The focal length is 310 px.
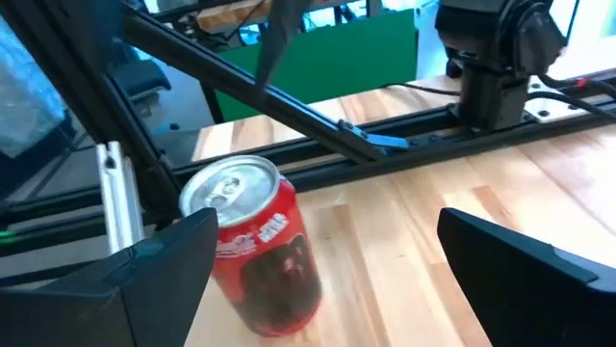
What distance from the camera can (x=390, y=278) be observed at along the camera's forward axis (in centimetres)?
24.3

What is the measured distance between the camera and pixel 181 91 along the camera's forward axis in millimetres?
2073

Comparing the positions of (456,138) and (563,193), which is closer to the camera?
(563,193)

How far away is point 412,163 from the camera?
0.329 m

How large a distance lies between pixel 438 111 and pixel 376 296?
231 mm

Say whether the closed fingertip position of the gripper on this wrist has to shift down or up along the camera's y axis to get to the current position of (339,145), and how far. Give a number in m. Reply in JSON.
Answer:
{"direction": "up", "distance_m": 0.044}

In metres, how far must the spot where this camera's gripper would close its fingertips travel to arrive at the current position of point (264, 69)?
0.089

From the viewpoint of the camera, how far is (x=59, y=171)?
220.3 cm

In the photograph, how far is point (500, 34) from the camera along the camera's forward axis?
0.257m

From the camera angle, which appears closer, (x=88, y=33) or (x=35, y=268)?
(x=88, y=33)

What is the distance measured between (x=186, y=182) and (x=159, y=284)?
0.317 metres

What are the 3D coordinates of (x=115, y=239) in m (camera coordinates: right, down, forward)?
(-0.163, 0.057, 0.264)

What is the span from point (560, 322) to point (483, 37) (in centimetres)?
26.5

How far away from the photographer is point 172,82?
1.960m

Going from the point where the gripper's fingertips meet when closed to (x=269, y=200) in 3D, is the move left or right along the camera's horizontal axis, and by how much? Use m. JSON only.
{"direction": "left", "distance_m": 0.029}

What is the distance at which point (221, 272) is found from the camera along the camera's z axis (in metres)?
0.167

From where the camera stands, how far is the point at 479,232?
0.283 feet

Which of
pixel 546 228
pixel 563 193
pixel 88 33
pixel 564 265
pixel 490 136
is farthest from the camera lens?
pixel 490 136

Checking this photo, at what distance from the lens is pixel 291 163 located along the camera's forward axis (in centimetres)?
36.6

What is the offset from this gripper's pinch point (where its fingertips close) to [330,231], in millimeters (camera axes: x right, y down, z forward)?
(11, 36, 180)

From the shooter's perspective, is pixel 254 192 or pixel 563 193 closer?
pixel 254 192

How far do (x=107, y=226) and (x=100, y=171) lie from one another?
48 millimetres

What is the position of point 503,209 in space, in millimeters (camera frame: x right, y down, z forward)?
(171, 33, 271)

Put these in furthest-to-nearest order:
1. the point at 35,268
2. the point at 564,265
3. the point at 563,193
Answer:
the point at 35,268 → the point at 563,193 → the point at 564,265

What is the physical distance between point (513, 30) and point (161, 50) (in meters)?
0.278

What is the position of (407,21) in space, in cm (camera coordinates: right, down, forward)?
(36.6, -54.5, 113.6)

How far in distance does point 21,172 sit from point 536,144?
278.1 centimetres
